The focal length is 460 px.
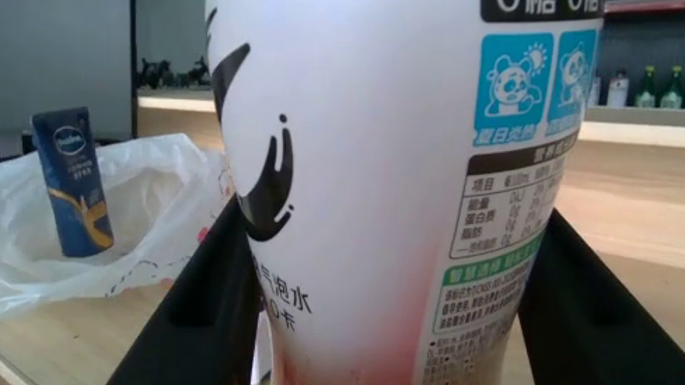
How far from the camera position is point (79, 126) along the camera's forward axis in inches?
21.18

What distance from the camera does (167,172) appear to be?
2.011ft

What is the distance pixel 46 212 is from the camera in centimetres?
57.4

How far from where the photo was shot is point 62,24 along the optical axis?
0.880 meters

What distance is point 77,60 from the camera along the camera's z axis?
87.1 cm

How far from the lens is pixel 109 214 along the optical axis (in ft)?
2.125

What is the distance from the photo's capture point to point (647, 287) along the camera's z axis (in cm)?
48.5

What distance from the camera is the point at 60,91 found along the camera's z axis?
893mm

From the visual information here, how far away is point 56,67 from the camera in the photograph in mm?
893
